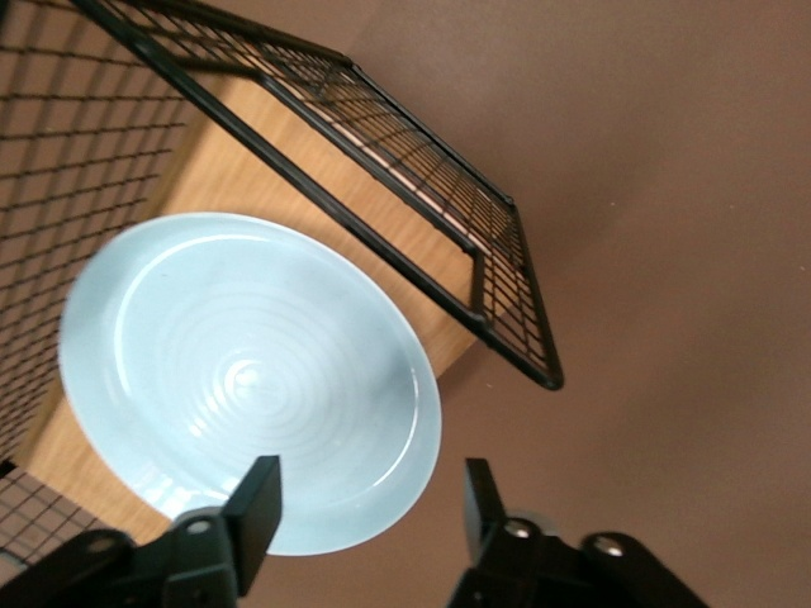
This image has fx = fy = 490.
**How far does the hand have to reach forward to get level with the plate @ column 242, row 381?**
Roughly 8.0 centimetres.

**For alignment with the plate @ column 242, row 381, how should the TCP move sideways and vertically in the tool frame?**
Left 7.0 centimetres, up 1.3 centimetres.

